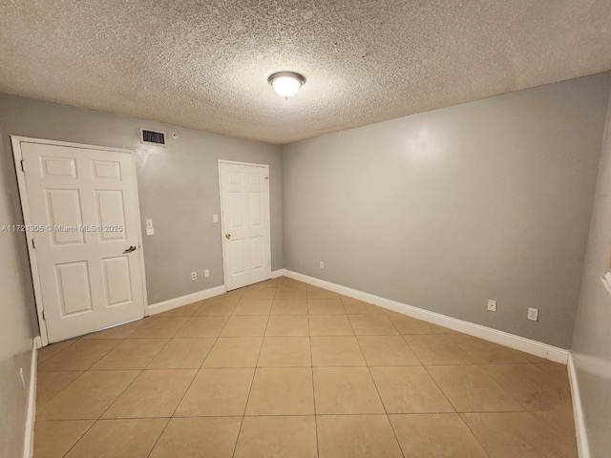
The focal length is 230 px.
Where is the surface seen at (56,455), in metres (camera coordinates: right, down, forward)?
(-1.47, 1.34, 1.37)

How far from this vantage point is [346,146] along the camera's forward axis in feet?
11.4

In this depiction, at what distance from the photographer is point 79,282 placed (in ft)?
8.52

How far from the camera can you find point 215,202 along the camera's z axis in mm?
3635

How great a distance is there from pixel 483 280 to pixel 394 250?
3.20 ft

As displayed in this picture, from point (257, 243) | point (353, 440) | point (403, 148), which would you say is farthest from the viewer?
point (257, 243)

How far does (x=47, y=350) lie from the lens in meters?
2.37

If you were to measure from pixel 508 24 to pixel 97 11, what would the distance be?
7.38 feet

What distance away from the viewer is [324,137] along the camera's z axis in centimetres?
372

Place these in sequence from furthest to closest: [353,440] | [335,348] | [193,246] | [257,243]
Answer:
[257,243] > [193,246] > [335,348] > [353,440]

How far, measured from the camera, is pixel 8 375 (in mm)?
1240

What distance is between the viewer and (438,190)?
2674 millimetres

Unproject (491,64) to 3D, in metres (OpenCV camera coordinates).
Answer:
(1.39, -1.23, 1.74)

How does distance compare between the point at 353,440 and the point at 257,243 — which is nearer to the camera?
the point at 353,440

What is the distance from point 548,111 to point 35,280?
5.08 m

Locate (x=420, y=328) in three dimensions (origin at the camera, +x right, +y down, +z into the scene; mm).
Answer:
(1353, 1173, 2740)

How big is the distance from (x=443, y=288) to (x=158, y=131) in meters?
4.04

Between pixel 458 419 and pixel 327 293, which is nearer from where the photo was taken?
pixel 458 419

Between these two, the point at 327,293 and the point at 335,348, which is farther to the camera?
the point at 327,293

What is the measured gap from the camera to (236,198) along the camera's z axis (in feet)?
12.8

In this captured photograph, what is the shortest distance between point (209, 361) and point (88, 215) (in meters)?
2.09

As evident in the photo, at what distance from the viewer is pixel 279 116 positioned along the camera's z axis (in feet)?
9.36

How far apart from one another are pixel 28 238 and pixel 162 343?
1661 millimetres
